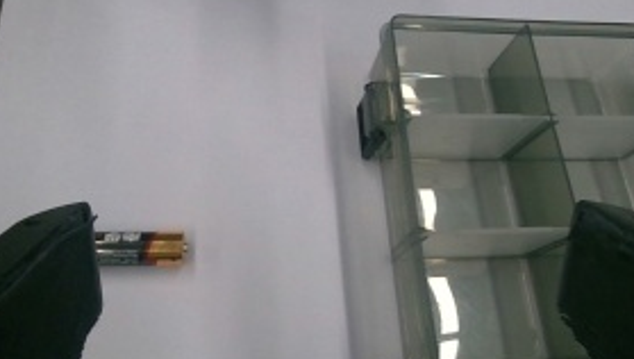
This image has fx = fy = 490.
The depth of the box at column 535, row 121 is 8.3 inches.
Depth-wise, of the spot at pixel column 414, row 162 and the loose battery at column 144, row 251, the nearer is the loose battery at column 144, row 251.
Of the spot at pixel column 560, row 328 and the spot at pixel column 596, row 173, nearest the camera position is the spot at pixel column 560, row 328.
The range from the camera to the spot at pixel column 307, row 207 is 8.7 inches.
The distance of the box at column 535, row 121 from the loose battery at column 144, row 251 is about 6.6 inches.
